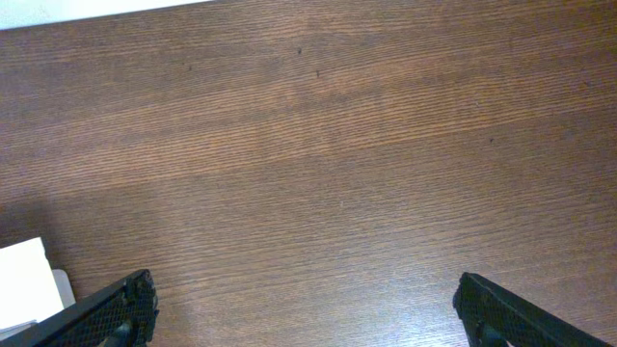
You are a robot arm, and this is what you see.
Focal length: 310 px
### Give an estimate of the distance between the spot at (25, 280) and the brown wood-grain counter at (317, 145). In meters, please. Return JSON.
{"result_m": 0.255}

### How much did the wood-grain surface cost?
I can't tell its price from the photo.

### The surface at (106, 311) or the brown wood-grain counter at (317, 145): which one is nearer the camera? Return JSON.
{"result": "surface at (106, 311)"}

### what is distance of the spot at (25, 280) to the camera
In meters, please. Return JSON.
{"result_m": 0.243}

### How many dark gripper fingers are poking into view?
There are two gripper fingers in view.

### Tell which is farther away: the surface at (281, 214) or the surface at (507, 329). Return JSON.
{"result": "surface at (281, 214)"}

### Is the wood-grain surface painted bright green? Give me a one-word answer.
Brown.

